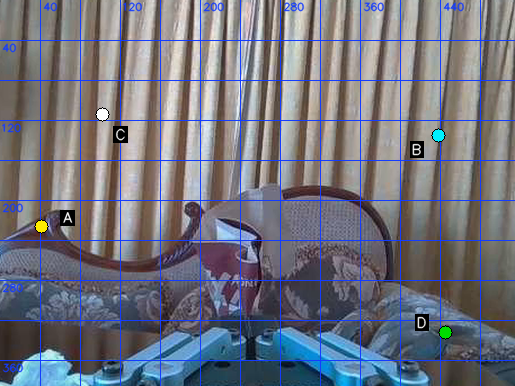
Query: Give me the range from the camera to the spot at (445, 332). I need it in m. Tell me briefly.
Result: Roughly 1.08 metres.
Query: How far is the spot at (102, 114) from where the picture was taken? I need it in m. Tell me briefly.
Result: Depth: 2.24 metres.
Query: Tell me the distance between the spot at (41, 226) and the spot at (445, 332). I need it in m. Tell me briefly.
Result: The distance is about 1.49 metres.
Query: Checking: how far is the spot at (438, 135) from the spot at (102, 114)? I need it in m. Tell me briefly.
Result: I'd say 1.73 metres.
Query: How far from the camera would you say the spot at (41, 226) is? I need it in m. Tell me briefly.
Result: The spot at (41, 226) sits about 1.71 metres away.
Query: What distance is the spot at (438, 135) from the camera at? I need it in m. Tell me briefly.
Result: Roughly 2.35 metres.
